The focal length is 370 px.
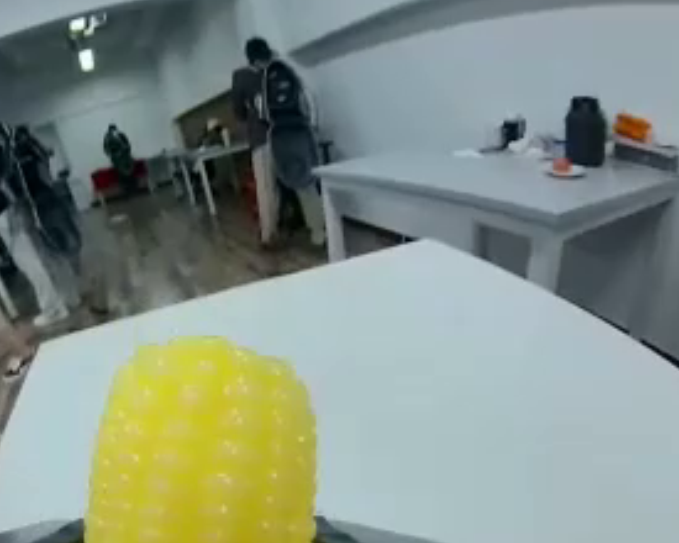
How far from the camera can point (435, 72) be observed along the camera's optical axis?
2.081 m

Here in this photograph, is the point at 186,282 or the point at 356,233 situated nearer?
the point at 186,282

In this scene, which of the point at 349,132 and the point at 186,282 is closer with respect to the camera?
the point at 186,282

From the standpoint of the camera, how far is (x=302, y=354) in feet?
1.215

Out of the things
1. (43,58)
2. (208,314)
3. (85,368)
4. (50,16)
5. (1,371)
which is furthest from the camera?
(43,58)

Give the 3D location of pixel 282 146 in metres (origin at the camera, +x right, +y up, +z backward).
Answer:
(-0.335, 0.815, -2.435)

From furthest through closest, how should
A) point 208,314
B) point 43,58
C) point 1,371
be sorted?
point 43,58 → point 1,371 → point 208,314

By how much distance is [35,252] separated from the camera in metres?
1.954

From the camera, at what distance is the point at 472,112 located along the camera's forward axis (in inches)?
78.44

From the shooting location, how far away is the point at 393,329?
1.324 feet

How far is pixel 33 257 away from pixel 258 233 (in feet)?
6.145

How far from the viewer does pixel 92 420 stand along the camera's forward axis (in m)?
0.277

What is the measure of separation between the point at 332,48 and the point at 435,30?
0.997 meters

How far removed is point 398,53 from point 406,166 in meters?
1.246

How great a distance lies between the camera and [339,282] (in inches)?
20.02

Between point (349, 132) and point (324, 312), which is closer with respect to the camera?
point (324, 312)

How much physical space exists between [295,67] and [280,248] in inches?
62.15

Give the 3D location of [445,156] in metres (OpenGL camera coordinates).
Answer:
(0.420, 0.443, -1.530)

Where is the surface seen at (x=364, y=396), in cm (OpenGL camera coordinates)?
(2.4, -10.3, -31.4)

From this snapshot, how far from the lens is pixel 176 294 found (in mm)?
2335

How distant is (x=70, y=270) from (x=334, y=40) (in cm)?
254.6

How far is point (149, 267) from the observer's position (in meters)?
2.853

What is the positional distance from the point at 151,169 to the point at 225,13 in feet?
9.331
